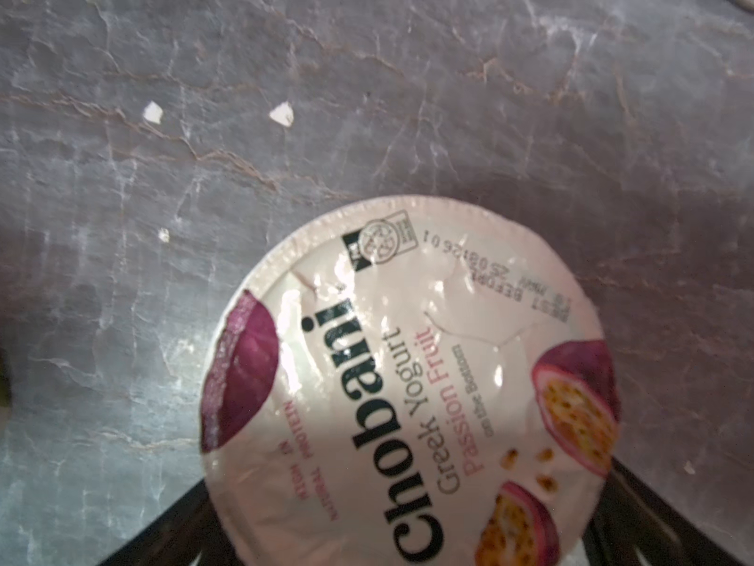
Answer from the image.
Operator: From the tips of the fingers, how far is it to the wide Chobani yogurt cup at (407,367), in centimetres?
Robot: Roughly 4.2 cm.
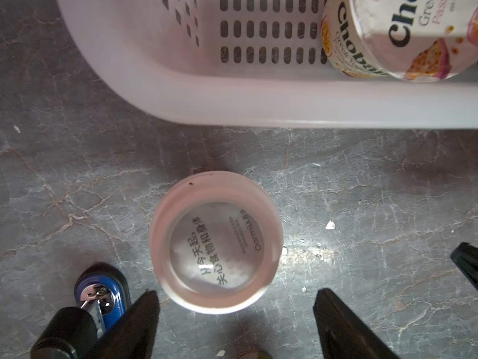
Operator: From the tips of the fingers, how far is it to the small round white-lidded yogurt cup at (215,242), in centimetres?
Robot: Roughly 3.0 cm.
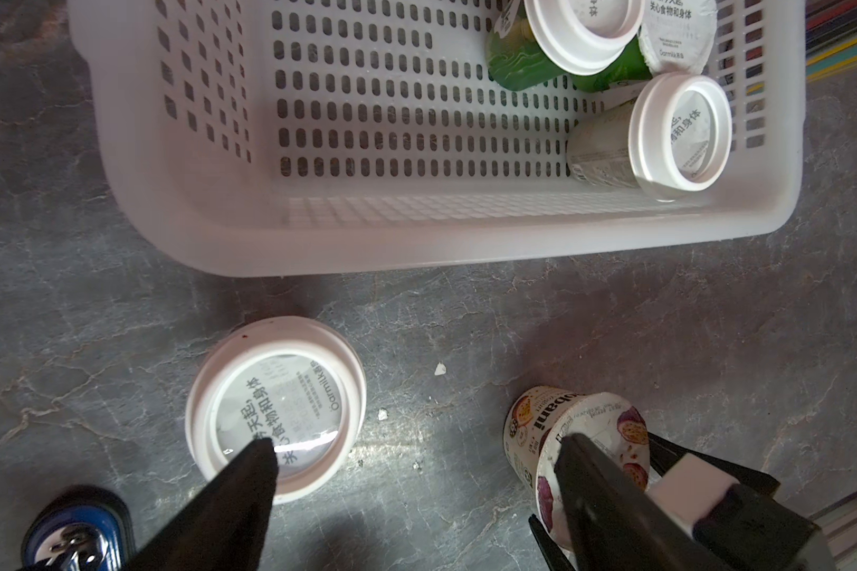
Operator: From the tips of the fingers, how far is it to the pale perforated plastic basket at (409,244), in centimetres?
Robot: Roughly 6.5 cm.
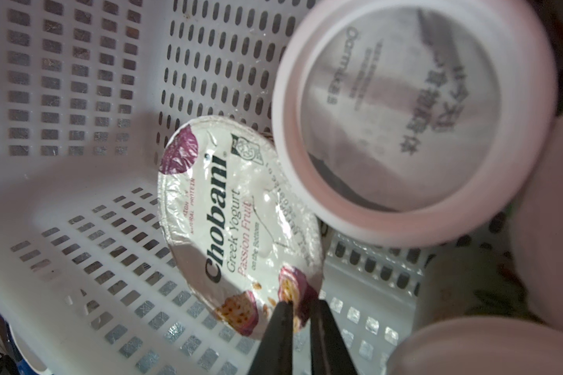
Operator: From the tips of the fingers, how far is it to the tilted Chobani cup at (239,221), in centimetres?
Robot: Roughly 4.2 cm.
